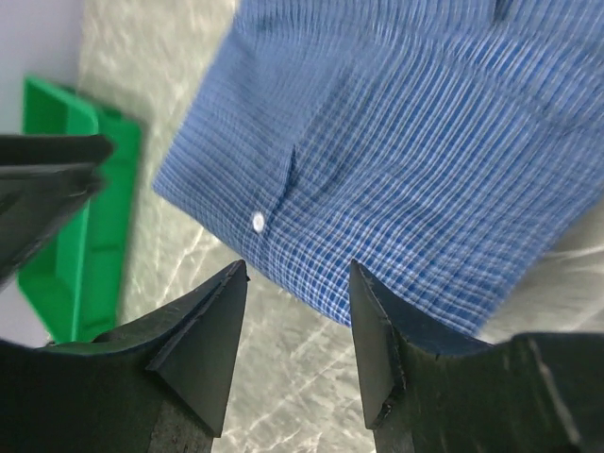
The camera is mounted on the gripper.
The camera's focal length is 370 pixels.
1. What distance separates the green tray at pixel column 106, row 236 from the white button at pixel column 258, row 221?
(A) 34.0 cm
(B) 18.4 cm
A
2. How far apart are the point at column 245, row 420 and the point at column 235, row 123 in real space, point to point?
(A) 14.8 cm
(B) 3.2 cm
(C) 6.9 cm
(D) 31.6 cm
D
3. Where along the depth axis is the white button at pixel column 258, row 221, counting from the camera?
(A) 16.0 cm
(B) 39.8 cm
(C) 25.2 cm
C
